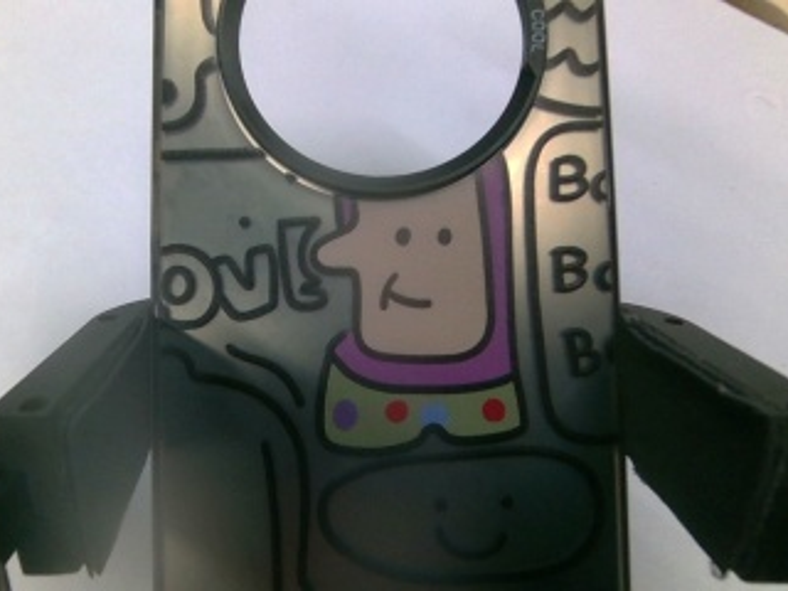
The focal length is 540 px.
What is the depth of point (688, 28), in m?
0.188
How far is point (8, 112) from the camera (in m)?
0.187
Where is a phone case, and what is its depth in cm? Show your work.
Pixel: (387, 456)
Opposite edges: (153, 295), (614, 295)
Size in pixels = 614 - 153 = 461 px
Real size ~ 7.1 cm
Depth = focal length * real size / size in pixels = 540 * 7.1 / 461 = 8.3 cm
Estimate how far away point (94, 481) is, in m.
0.070
